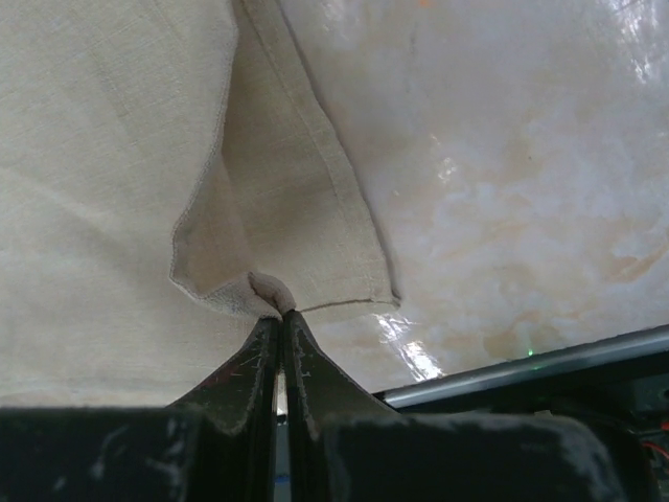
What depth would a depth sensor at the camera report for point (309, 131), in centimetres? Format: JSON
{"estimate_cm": 16.3}

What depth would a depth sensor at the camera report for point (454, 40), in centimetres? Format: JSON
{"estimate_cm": 13.8}

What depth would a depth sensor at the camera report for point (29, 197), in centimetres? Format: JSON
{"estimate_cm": 20.7}

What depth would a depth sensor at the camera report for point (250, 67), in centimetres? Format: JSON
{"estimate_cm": 15.2}

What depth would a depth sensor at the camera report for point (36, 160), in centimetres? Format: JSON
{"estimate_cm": 19.3}

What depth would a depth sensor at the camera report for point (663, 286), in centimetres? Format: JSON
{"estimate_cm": 18.0}

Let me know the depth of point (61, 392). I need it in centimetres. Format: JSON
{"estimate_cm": 31.4}

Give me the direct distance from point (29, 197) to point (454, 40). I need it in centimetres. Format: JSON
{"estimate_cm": 20.0}

